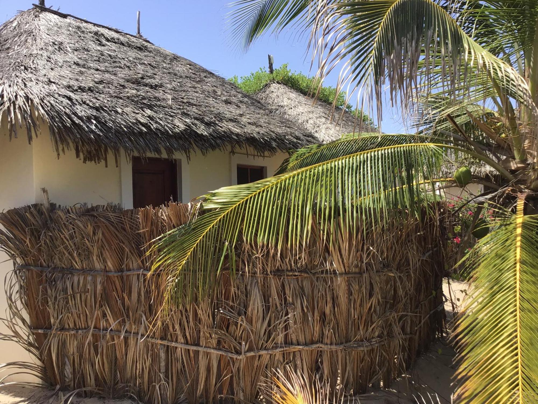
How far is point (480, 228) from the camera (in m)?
3.402
